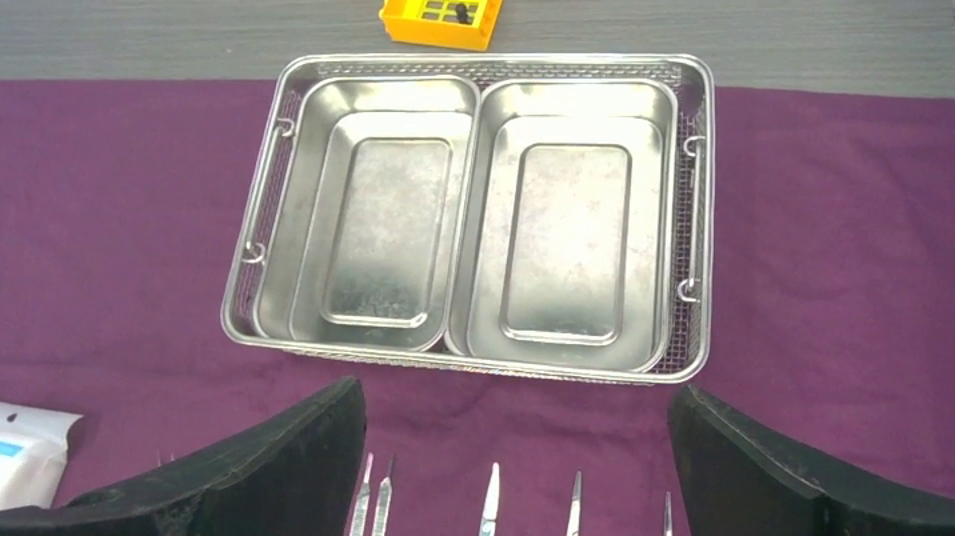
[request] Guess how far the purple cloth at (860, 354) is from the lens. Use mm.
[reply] 422 mm
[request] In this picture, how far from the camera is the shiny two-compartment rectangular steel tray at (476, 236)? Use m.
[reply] 0.474 m
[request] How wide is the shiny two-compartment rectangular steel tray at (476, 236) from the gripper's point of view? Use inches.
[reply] 13.7 in
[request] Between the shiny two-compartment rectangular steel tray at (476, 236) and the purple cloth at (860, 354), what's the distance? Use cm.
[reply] 30.6 cm
